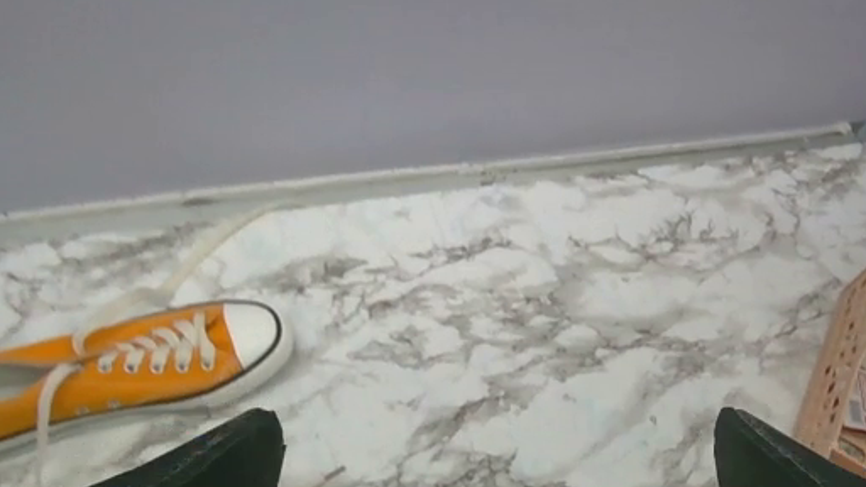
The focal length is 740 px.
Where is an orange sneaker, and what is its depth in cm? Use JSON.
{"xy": [95, 374], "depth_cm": 51.1}
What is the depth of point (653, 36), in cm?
71.0
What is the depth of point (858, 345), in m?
0.664
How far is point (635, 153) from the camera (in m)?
0.835
